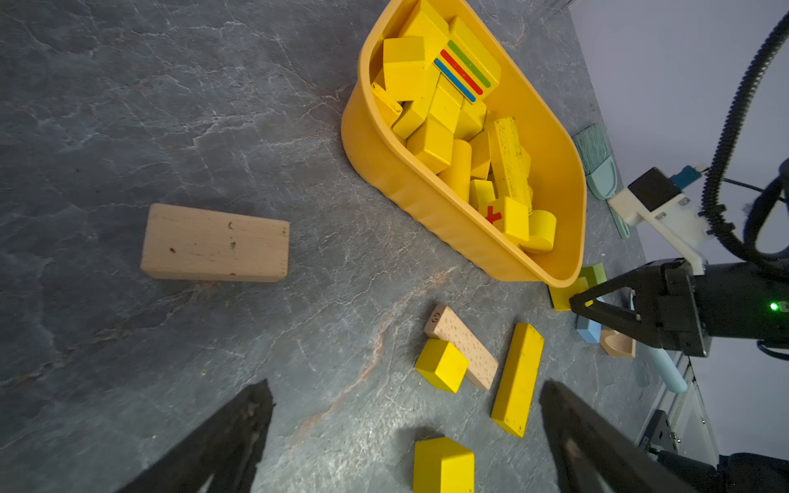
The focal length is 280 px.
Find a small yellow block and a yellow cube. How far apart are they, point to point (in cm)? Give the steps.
Small yellow block: at (522, 367), depth ≈ 25.9 cm
Yellow cube: at (442, 363), depth ≈ 19.9 cm
Difference across the image ≈ 8.8 cm
Depth difference = 25.9 - 19.9 = 6.0 cm
Straight-line distance = √(difference across the image² + depth difference²) = √(8.8² + 6.0²) = 10.7 cm
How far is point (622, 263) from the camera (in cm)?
46.9
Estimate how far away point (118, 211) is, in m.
0.139
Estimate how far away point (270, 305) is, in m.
0.168
